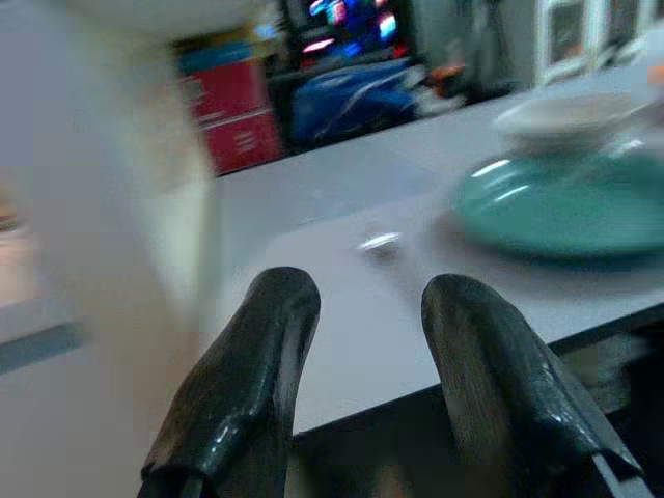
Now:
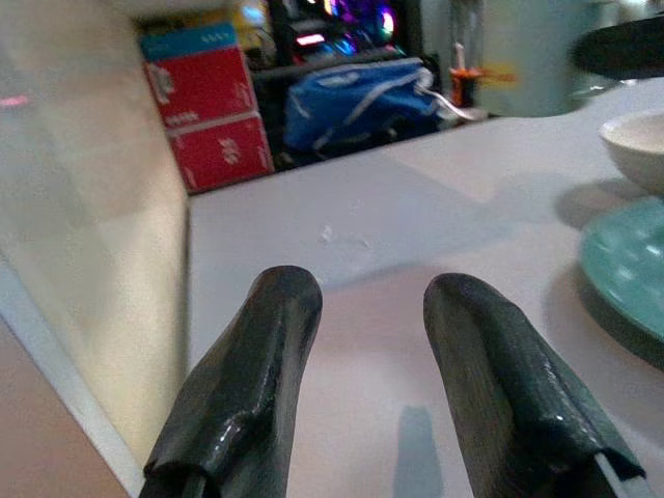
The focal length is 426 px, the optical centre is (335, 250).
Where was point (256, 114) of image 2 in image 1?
[267, 112]
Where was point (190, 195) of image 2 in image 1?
[217, 177]
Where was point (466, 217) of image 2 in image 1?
[414, 181]
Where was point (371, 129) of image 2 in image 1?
[362, 120]
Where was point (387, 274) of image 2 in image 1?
[348, 218]
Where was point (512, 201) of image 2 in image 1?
[450, 169]
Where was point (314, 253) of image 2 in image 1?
[302, 209]
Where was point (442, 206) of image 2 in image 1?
[399, 175]
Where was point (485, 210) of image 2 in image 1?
[428, 175]
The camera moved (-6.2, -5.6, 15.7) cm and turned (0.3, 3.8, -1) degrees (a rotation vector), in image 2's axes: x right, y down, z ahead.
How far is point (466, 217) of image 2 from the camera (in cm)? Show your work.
Match in image 1: (414, 181)
Lens distortion: small
Corrected for the turn = (414, 181) rotated by (-0.3, -3.8, 1) degrees = (386, 185)
Shift in x = 386 − 466 = -80 px
Pixels from centre = 386 − 335 = 51 px
Depth = (focal length × move right − pixels from centre × move ahead) / shift = (426 × (-6.2) − 51 × 15.7) / (-80) = (-2641.2 − 800.7) / (-80) = -3441.9 / (-80) = 43.0 cm
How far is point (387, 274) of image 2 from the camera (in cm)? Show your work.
Match in image 1: (348, 218)
Lens distortion: small
Corrected for the turn = (348, 218) rotated by (-0.3, -3.8, 1) degrees = (320, 220)
Shift in x = 320 − 387 = -67 px
Pixels from centre = 320 − 335 = -15 px
Depth = (focal length × move right − pixels from centre × move ahead) / shift = (426 × (-6.2) − (-15) × 15.7) / (-67) = (-2641.2 − (-235.5)) / (-67) = -2405.7 / (-67) = 35.9 cm
